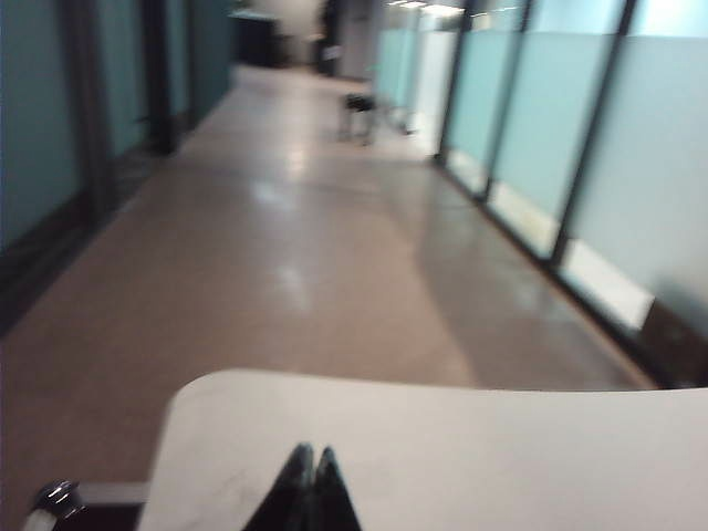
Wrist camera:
1. the depth at point 135,324?
1.96 m
2. the depth at point 292,85?
7.12 m
3. the depth at point 506,309?
2.39 m
